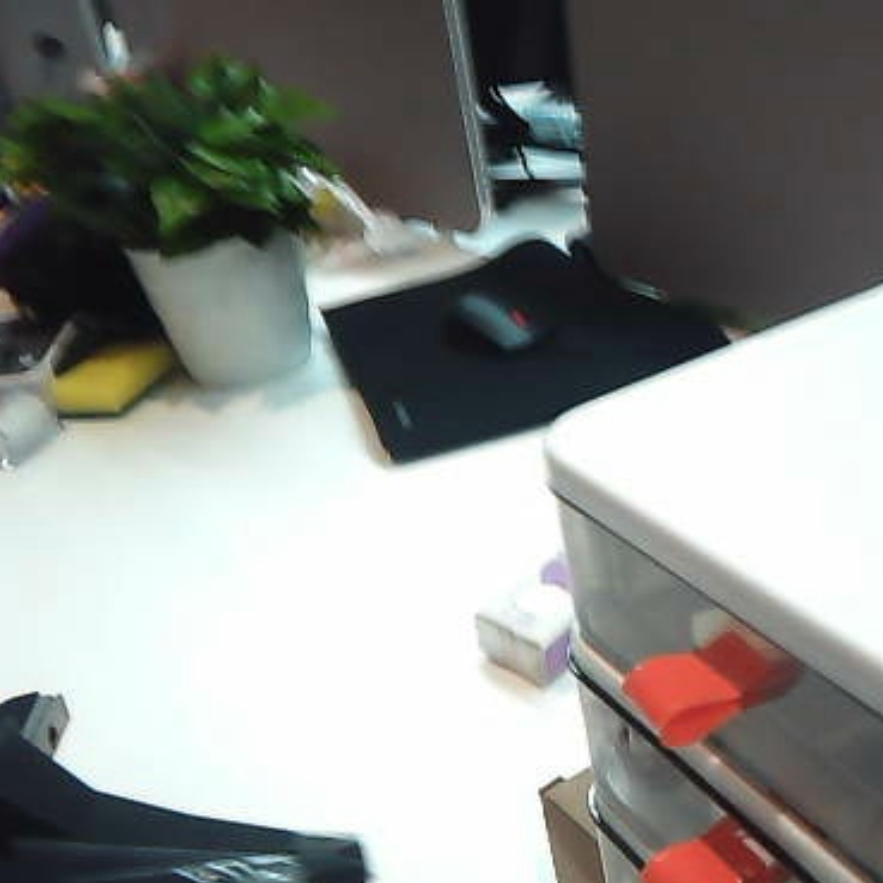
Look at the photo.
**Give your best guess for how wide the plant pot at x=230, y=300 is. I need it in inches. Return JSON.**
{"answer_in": 5.1}

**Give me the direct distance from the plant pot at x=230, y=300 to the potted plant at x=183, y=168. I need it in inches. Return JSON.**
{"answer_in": 4.6}

